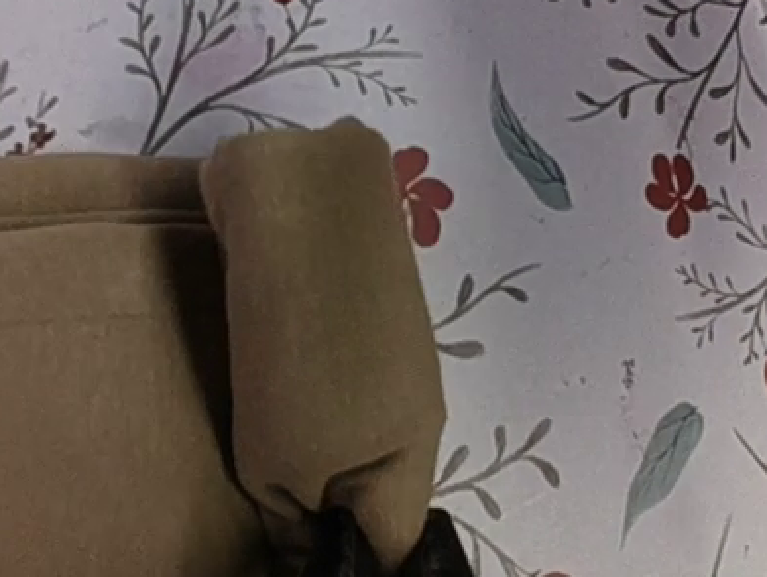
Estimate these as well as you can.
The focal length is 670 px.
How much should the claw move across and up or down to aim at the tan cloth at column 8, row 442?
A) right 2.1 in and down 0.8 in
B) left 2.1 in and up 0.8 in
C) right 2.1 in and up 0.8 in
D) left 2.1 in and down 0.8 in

B

